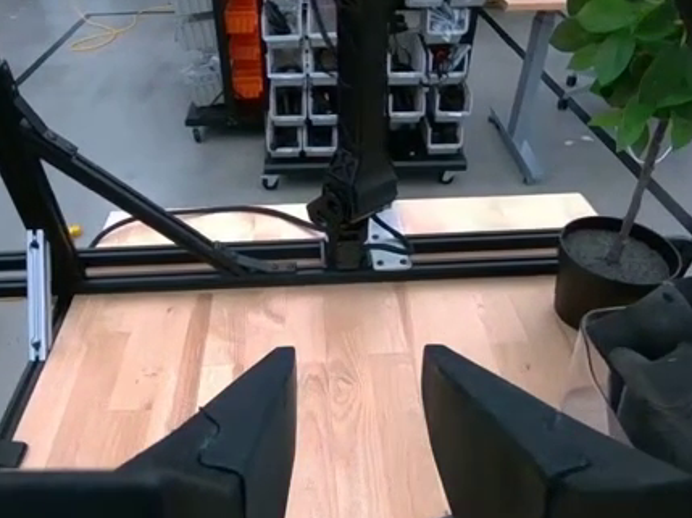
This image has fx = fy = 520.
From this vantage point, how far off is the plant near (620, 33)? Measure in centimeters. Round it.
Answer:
38 cm.
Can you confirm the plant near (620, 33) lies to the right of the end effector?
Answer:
Yes.
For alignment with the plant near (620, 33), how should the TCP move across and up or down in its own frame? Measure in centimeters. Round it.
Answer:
Right by 22 cm, then up by 9 cm.
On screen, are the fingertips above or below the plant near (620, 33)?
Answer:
Below.
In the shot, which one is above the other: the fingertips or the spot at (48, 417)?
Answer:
The fingertips.
